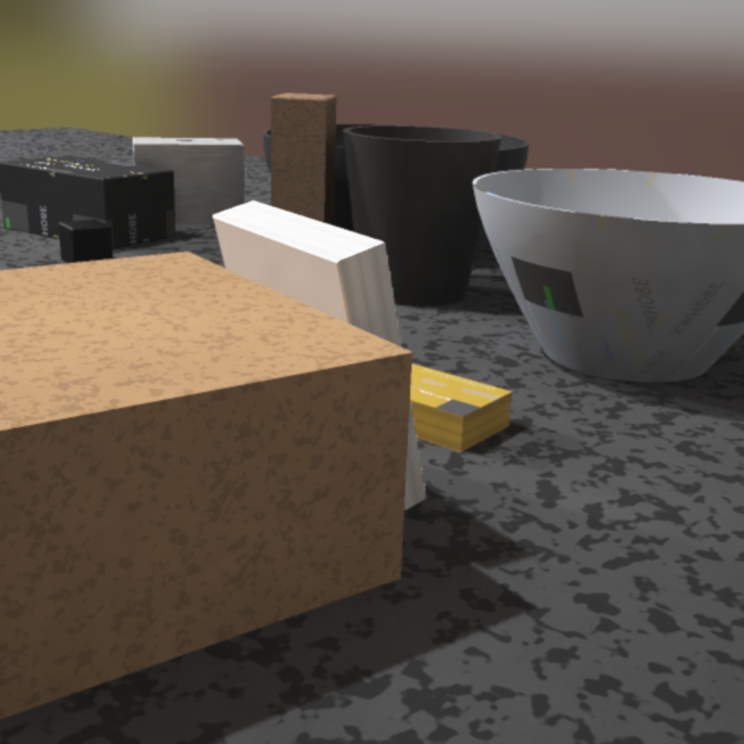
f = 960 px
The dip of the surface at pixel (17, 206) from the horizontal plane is 90 degrees.
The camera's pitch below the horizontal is 19 degrees.
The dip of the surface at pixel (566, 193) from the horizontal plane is 69 degrees.
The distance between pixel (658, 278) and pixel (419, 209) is 14.2 cm.
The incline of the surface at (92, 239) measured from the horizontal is 90 degrees.
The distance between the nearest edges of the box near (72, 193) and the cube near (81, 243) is 1.7 cm.
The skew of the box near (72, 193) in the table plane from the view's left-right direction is 34 degrees.
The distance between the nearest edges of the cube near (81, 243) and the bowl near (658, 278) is 21.7 cm.
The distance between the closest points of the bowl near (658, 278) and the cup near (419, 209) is 2.0 cm.
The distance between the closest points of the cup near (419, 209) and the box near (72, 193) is 15.1 cm.
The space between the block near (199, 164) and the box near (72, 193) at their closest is 0.9 cm.
